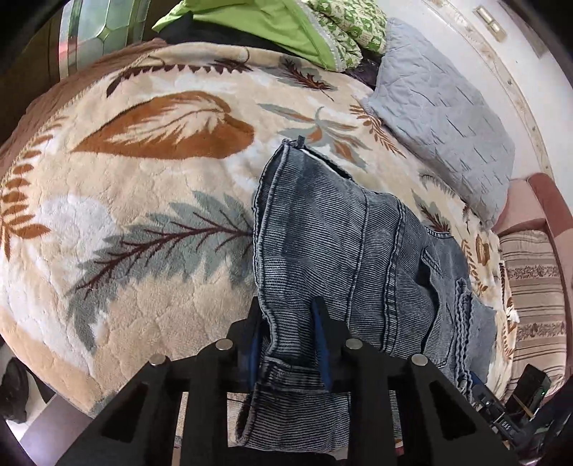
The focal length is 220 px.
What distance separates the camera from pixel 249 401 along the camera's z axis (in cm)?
10.8

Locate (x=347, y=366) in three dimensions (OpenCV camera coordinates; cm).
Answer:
(2.3, 4.4, 7.0)

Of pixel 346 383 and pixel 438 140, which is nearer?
pixel 346 383

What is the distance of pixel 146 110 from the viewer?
0.478 feet

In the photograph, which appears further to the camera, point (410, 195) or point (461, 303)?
point (410, 195)

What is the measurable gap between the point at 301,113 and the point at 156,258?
261mm

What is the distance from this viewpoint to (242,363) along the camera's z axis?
7.1 centimetres

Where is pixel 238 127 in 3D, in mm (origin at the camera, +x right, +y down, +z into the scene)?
(-46, -116, 188)

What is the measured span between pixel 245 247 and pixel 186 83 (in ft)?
0.695

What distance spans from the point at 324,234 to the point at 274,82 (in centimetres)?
29.9

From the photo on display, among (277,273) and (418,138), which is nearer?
(277,273)

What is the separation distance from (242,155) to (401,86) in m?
0.474

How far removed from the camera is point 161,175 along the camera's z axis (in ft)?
0.435

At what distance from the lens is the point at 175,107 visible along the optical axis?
0.525 ft

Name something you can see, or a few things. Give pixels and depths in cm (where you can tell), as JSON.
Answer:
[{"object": "grey quilted pillow", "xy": [440, 118], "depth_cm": 36.9}, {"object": "striped cushion", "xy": [533, 297]}, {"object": "leaf-patterned blanket", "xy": [143, 200], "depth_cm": 12.1}]

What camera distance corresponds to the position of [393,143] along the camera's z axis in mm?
385

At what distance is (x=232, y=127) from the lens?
0.183 meters

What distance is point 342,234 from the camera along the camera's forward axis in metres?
0.132
